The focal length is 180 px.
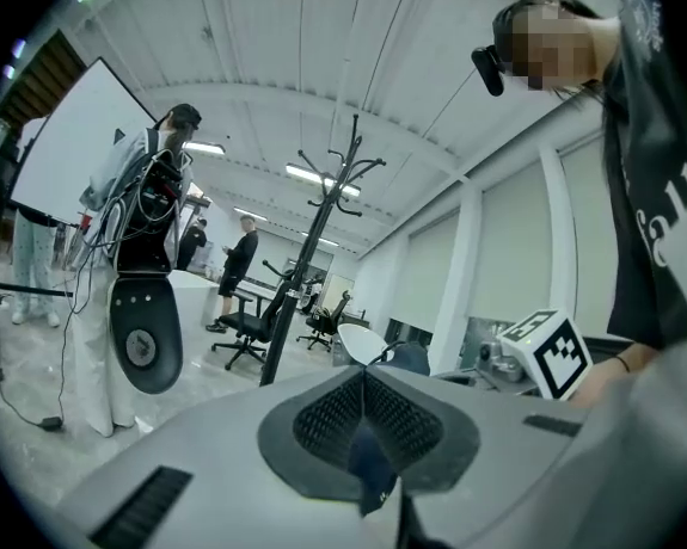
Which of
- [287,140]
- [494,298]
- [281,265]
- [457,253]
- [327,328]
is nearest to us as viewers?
[494,298]

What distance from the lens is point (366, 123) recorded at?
150.4cm

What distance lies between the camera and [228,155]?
10.398 ft

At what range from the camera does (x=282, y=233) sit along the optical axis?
187.22 inches

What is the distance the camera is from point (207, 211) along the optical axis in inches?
170.06

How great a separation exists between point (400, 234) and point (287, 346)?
286.3 centimetres

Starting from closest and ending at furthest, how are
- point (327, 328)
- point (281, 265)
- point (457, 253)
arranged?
point (457, 253)
point (327, 328)
point (281, 265)

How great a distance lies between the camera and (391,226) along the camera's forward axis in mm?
3413

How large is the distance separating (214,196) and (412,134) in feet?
16.92

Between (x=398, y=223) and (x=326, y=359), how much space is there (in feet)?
8.89

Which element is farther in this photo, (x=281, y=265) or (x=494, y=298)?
(x=281, y=265)

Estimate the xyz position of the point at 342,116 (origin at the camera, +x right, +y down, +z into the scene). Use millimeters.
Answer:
(-45, -1614, 1493)

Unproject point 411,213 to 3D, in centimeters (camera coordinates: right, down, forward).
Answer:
(112.8, -103.9, 279.3)

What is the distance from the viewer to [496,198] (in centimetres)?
148.3

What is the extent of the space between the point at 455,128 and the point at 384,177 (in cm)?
125.6

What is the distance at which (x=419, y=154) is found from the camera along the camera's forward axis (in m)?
1.57

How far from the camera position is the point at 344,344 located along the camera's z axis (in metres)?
1.94

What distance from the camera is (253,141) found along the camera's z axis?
258.0cm

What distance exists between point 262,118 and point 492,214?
128.18 inches

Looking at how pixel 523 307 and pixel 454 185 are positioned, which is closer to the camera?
pixel 523 307

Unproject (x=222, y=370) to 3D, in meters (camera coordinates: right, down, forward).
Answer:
(-1.180, 0.920, 1.471)

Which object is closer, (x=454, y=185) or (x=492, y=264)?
(x=492, y=264)

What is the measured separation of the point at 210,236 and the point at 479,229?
5.83 m
